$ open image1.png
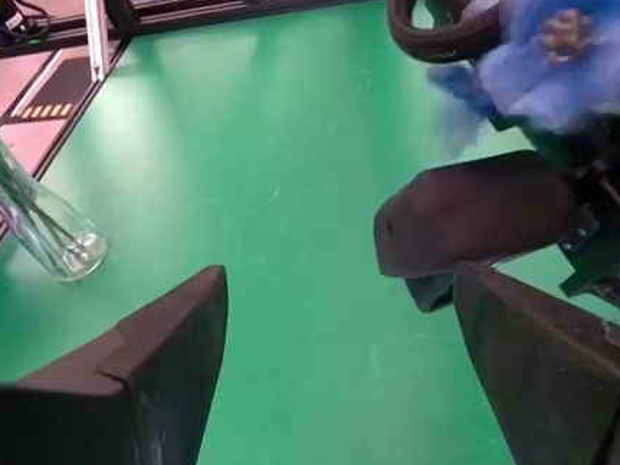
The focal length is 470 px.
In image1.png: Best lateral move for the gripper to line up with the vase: left.
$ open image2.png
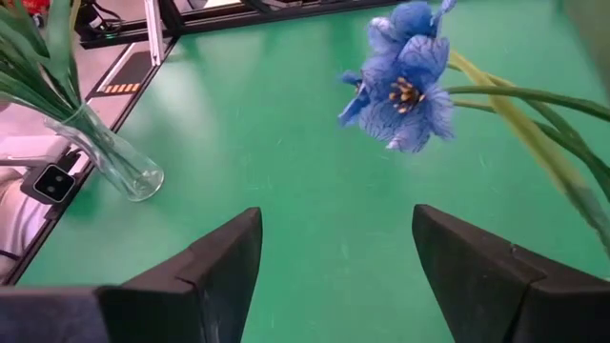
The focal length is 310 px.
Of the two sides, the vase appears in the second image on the left.
